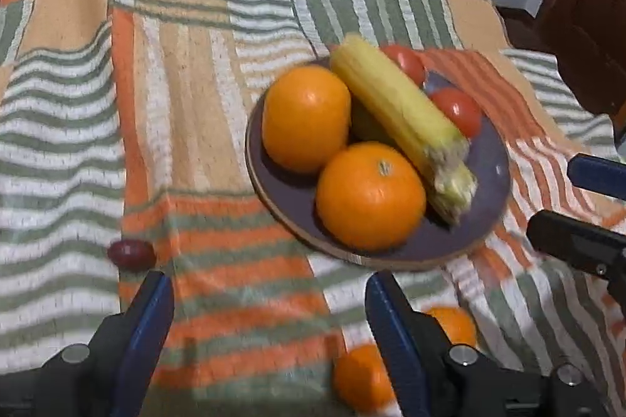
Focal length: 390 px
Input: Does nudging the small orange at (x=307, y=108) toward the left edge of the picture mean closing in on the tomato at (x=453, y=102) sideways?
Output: no
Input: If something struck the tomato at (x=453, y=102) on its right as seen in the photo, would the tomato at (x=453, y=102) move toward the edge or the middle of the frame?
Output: the middle
